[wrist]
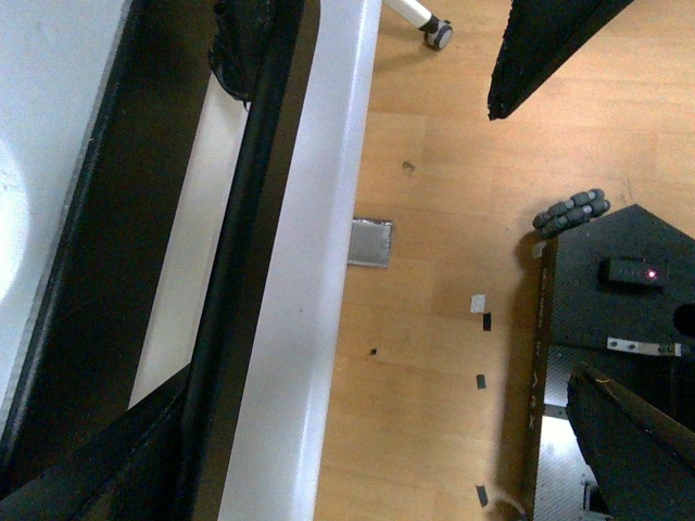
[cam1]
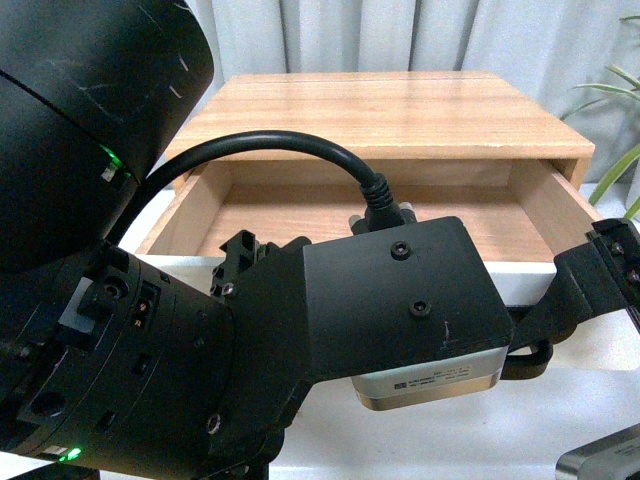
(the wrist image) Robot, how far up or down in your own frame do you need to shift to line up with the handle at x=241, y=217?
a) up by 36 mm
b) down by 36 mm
a)
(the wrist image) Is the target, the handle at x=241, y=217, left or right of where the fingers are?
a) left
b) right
a)
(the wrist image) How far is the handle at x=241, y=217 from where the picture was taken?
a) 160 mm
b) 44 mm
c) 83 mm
c)
